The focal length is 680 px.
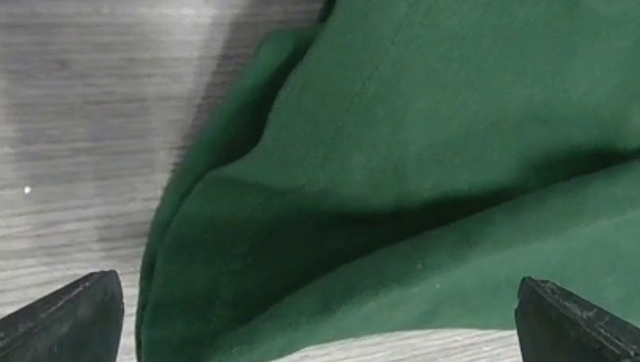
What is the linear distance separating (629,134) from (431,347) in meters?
0.098

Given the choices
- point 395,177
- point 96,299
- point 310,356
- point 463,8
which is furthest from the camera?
point 310,356

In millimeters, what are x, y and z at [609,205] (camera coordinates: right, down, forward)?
(89, 8, 206)

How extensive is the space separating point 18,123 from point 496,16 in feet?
0.406

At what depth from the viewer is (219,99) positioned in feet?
0.589

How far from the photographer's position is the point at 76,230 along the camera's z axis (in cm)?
18.0

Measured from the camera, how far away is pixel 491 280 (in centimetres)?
20.5

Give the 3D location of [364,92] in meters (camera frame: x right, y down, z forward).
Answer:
(0.012, -0.024, 0.183)

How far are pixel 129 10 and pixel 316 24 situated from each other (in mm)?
46

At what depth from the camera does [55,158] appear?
0.171 meters

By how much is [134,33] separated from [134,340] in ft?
0.280

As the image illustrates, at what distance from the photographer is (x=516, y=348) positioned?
0.838ft

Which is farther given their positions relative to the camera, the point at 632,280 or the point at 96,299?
the point at 632,280

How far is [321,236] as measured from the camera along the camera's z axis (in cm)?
19.9

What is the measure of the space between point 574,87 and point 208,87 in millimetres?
109

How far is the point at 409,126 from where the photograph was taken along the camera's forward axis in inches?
7.59

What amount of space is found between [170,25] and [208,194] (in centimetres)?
4.4

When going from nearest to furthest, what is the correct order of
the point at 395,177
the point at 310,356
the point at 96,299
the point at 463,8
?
the point at 96,299 → the point at 463,8 → the point at 395,177 → the point at 310,356

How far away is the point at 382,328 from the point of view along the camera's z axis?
207 mm

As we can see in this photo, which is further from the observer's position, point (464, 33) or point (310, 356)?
point (310, 356)

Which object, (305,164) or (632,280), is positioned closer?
(305,164)

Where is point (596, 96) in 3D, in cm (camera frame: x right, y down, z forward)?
(8.6, -2.6, 20.9)

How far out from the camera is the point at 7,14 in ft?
0.510
